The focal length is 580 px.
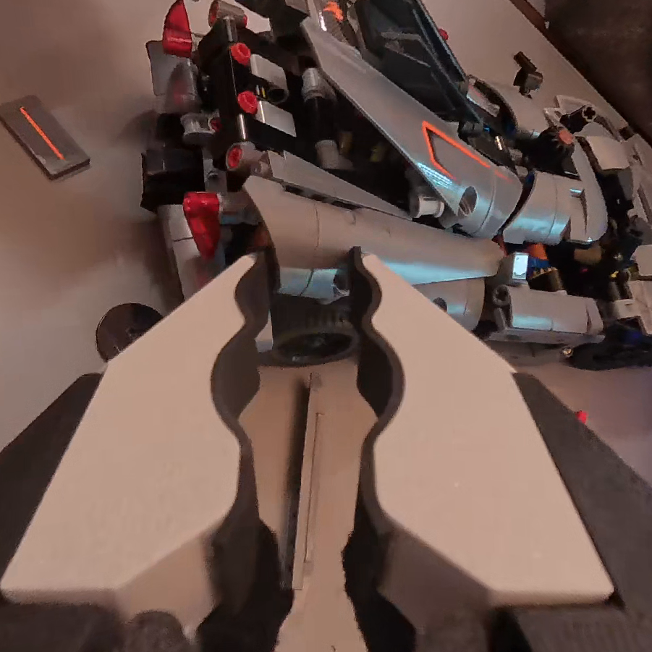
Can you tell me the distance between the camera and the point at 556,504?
0.244 ft

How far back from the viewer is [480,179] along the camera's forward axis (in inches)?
6.64

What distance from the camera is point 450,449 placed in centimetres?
8.1

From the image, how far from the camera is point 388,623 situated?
191mm

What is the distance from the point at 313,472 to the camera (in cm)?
19.7

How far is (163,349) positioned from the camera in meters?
0.098

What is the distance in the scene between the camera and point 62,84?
21.8 centimetres
